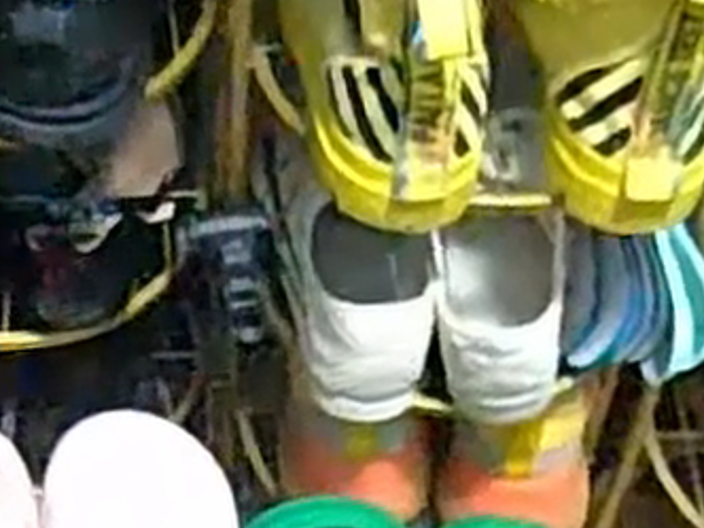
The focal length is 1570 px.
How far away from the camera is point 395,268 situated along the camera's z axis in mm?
854

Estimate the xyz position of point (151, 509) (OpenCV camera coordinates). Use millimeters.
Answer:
(-110, 135, 850)

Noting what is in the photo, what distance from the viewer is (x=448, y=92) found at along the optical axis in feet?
2.251

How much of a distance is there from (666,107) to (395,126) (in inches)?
4.74

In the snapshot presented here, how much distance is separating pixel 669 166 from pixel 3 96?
1.027 ft

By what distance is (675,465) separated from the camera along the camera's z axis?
100.1cm

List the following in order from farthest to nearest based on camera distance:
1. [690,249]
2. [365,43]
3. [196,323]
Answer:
[196,323], [690,249], [365,43]

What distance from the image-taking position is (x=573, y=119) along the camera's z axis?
732mm

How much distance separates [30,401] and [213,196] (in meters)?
0.194

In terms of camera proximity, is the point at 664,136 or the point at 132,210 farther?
the point at 132,210

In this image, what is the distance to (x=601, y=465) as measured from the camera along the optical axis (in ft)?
3.701

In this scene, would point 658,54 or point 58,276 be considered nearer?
point 658,54

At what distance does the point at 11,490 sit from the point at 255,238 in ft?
0.641

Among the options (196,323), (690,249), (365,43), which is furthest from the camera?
(196,323)

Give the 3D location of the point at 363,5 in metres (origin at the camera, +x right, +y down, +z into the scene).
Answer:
(0.005, -0.111, 0.682)

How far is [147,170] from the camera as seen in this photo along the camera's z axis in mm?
924

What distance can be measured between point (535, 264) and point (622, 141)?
5.85 inches

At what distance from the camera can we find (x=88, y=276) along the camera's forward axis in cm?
86.3

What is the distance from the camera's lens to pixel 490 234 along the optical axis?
0.856m

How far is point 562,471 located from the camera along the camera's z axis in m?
0.937

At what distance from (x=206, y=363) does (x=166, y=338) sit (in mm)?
32

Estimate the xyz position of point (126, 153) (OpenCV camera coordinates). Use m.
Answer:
(-0.133, -0.065, 0.926)
